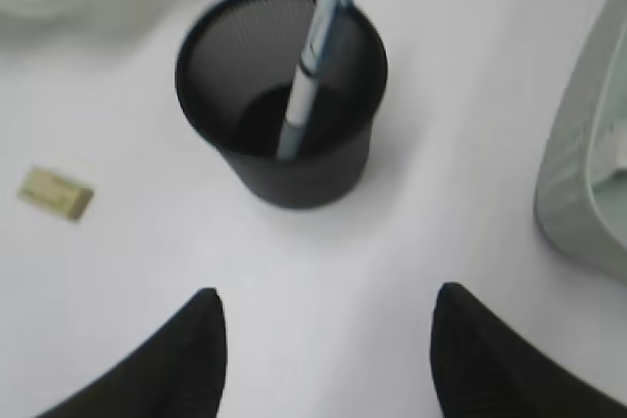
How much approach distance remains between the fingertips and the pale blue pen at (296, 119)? 0.129 meters
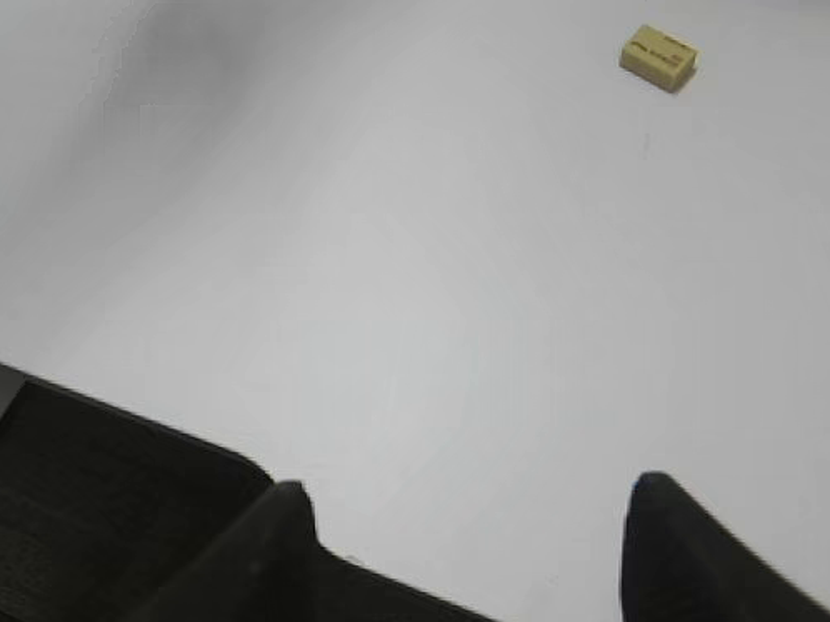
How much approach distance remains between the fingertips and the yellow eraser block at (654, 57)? 0.321 meters
